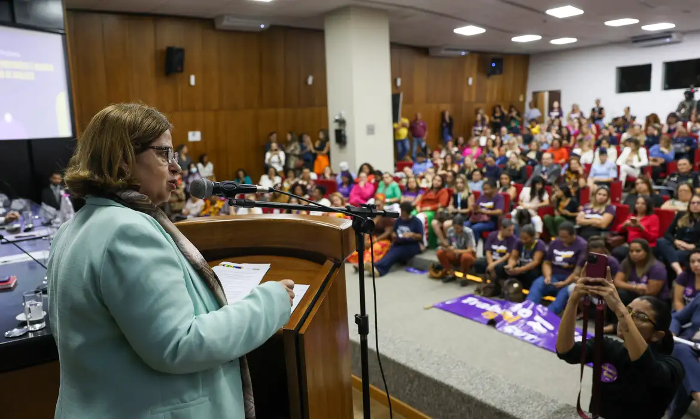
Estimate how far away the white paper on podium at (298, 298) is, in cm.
131.1
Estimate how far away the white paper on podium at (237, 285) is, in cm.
140.2
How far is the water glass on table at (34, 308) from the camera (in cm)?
155.1
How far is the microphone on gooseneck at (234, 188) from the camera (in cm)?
128.9
